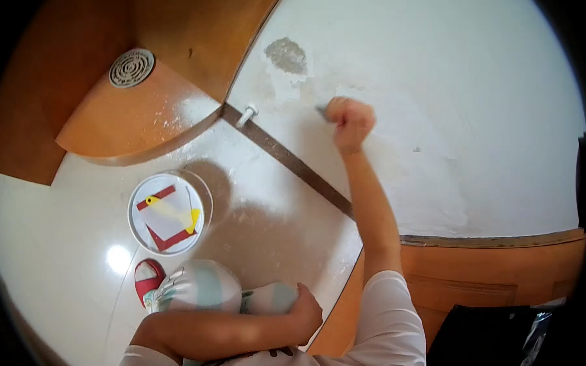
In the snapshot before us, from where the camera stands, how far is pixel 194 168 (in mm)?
543

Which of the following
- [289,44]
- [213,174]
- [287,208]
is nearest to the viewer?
[289,44]

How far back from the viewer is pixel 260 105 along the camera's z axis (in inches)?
17.95

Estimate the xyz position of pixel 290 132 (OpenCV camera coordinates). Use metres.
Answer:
(-0.007, -0.130, 0.505)

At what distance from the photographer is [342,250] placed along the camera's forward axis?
2.593ft

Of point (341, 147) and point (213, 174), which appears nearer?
point (341, 147)

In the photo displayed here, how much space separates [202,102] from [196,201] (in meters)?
0.269

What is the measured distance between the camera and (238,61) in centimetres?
32.8

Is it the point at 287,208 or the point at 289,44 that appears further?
the point at 287,208

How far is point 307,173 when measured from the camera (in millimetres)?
658

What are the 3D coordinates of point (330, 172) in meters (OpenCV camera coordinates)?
(0.112, -0.031, 0.594)

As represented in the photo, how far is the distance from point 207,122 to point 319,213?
51.6 centimetres

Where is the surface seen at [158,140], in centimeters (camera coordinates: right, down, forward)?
(-33.0, -10.6, 40.4)

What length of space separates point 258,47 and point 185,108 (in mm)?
267

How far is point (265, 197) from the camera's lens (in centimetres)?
64.7

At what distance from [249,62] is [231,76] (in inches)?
2.31

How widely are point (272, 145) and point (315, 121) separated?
0.699 feet

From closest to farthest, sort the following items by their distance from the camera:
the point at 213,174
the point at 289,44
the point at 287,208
1. the point at 289,44
2. the point at 213,174
3. the point at 287,208

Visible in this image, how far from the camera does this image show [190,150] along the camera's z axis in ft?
1.779

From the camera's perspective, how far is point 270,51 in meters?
0.302

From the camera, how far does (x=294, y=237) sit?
686 millimetres

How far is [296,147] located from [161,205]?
38.0cm
